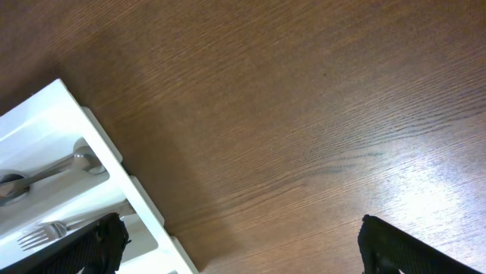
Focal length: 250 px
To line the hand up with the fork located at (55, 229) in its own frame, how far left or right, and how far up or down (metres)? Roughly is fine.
left by 0.27 metres, down by 0.19 metres
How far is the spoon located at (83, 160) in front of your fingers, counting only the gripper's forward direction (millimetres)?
approx. 204 millimetres
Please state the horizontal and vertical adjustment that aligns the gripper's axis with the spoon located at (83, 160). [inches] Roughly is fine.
left by 8 inches, down by 4 inches
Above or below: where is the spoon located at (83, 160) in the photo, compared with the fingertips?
above
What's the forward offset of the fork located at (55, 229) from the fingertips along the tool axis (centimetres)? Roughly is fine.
approx. 19 centimetres
